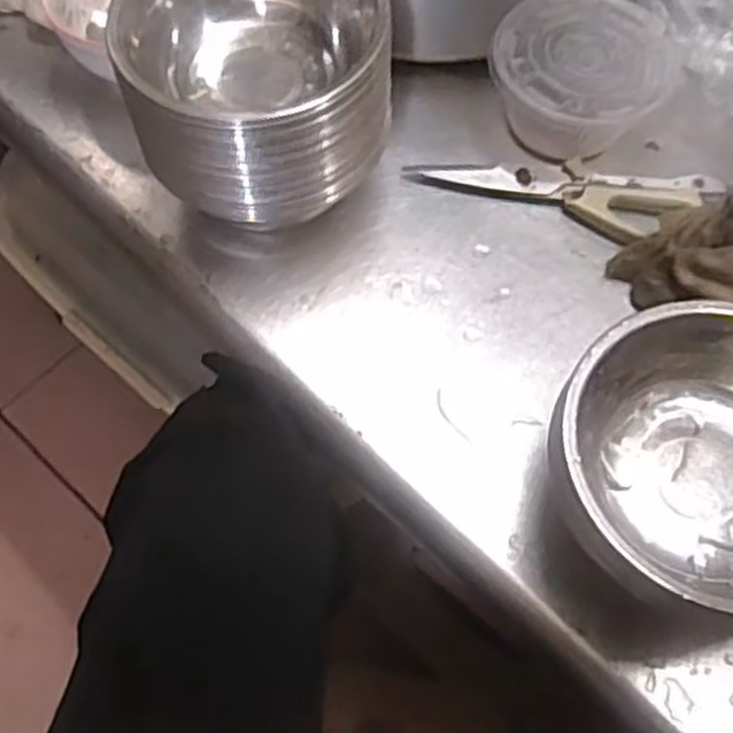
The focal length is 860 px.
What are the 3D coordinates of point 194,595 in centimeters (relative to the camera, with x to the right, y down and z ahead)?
(-8.0, 10.7, 39.5)

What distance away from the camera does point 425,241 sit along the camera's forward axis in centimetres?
55.2

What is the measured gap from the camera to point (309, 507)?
41.2cm

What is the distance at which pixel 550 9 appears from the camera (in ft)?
1.871

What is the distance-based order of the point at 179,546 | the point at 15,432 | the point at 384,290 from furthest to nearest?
the point at 15,432, the point at 384,290, the point at 179,546

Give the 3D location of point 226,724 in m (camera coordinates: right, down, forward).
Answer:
(-0.066, 0.169, 0.401)

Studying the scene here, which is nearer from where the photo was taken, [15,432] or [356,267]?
[356,267]

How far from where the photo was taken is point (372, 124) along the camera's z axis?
0.496 meters

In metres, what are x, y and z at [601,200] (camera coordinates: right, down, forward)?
(0.146, -0.104, 0.559)

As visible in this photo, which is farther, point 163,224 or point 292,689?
point 163,224

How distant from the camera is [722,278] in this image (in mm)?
493

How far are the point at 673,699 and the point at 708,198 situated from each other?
303mm

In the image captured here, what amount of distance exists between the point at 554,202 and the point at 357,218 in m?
0.127

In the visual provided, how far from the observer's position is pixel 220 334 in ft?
1.727

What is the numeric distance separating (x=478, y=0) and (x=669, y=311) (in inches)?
10.92

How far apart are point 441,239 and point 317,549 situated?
22.9 cm

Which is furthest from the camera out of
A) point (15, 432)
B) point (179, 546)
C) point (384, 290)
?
point (15, 432)

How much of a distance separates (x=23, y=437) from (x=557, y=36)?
92.0cm

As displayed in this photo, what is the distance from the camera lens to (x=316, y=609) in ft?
1.364

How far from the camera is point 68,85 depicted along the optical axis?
60.4 cm

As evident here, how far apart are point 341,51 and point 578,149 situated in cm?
17.2

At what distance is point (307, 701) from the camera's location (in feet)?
1.377

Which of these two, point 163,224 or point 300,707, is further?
point 163,224
